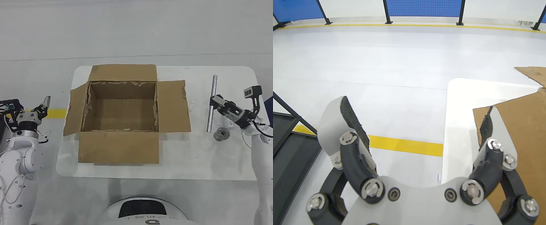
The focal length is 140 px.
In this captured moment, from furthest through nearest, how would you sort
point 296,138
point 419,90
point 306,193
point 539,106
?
point 419,90
point 296,138
point 306,193
point 539,106

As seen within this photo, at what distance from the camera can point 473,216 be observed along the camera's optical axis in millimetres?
53

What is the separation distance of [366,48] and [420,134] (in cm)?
166.2

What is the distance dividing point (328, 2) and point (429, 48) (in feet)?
8.219

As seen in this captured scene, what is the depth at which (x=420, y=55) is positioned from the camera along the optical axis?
183.0cm

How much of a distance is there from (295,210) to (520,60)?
270.5 centimetres

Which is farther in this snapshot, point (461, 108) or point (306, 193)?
point (306, 193)

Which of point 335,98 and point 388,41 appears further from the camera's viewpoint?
point 388,41

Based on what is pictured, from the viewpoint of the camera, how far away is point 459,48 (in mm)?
1894

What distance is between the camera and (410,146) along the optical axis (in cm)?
108.2

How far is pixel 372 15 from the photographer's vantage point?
266.8 cm

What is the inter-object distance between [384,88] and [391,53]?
2.412 feet

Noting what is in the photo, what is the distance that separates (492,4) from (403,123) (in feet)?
8.793

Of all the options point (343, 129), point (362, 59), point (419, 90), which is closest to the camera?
point (343, 129)

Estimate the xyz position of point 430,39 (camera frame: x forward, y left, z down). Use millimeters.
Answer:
(2111, -350, -1208)

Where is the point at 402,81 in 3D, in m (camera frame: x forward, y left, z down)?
(1.532, 0.080, -0.356)

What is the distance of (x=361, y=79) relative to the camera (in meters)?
1.598

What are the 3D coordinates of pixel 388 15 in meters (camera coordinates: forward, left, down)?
(2.592, 0.434, -1.972)

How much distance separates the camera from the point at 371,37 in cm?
228.0

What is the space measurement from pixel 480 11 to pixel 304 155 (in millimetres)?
3217

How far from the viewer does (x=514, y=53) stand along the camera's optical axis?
173.6cm

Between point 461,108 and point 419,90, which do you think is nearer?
point 461,108

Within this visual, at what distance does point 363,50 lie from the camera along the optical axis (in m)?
2.029
